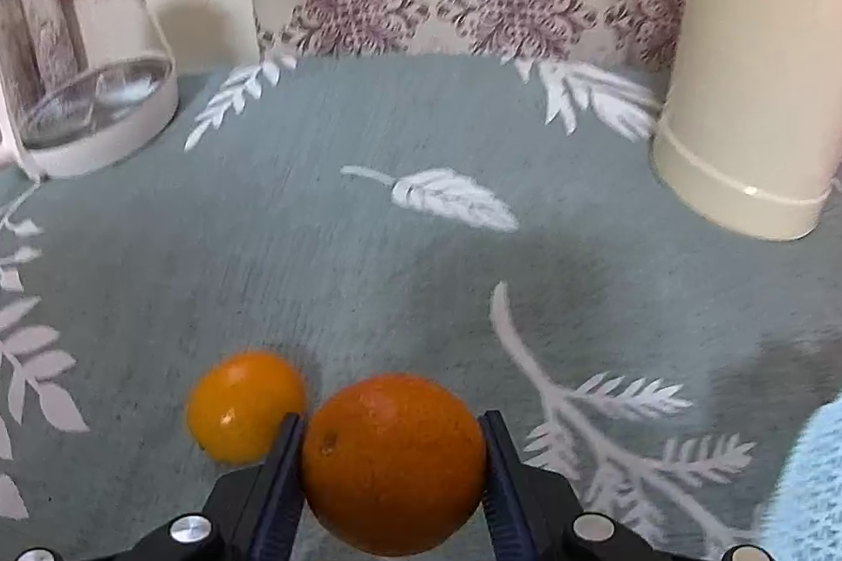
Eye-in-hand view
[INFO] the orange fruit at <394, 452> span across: 3.6 cm
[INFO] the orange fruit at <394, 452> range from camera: 9.7 cm
